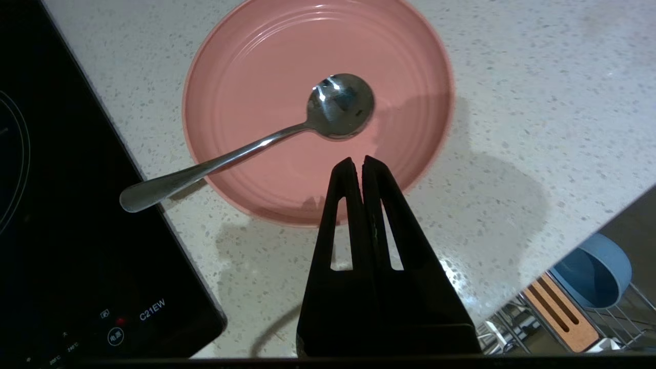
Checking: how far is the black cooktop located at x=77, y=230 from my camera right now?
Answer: About 25.4 centimetres.
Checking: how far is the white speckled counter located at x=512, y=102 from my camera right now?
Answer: About 25.1 centimetres.
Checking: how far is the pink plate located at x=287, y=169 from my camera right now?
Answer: About 25.0 centimetres.
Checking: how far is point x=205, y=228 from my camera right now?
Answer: About 25.2 centimetres.
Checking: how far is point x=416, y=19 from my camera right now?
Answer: About 24.7 centimetres.
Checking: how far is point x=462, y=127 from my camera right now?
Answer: About 24.9 centimetres.
